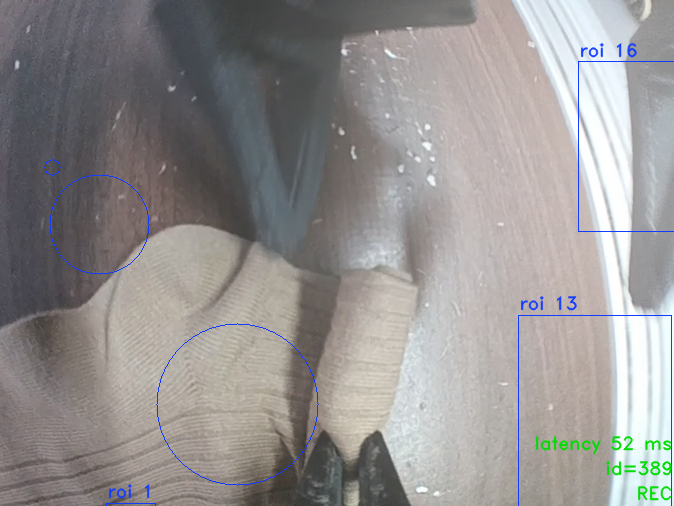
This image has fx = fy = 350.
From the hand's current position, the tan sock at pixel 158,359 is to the left.
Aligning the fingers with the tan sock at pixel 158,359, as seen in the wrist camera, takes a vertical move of 2.3 centimeters up.
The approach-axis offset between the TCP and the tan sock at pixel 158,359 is 0.8 centimeters.
